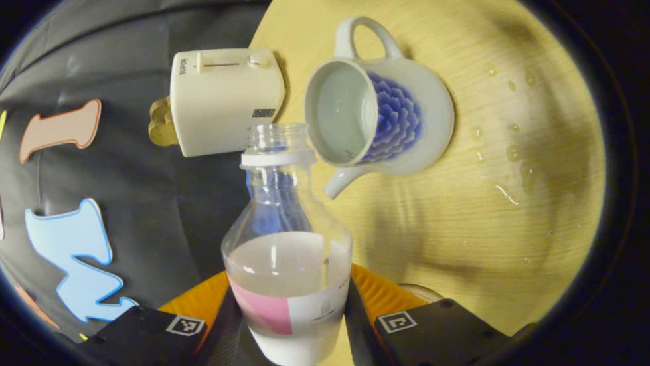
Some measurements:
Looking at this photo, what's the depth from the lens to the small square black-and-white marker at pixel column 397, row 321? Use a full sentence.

The picture puts the small square black-and-white marker at pixel column 397, row 321 at a depth of 6.7 cm.

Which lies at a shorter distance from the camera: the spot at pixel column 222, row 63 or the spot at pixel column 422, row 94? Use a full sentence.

Comparing the spot at pixel column 222, row 63 and the spot at pixel column 422, row 94, the smaller distance from the camera belongs to the spot at pixel column 422, row 94.

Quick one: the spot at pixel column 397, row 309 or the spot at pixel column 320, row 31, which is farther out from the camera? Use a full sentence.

Measured from the camera, the farther of the spot at pixel column 320, row 31 and the spot at pixel column 397, row 309 is the spot at pixel column 320, row 31.

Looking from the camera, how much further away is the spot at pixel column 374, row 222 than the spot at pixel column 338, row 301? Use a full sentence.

Relative to the spot at pixel column 338, row 301, the spot at pixel column 374, row 222 is further back by 10.3 cm.

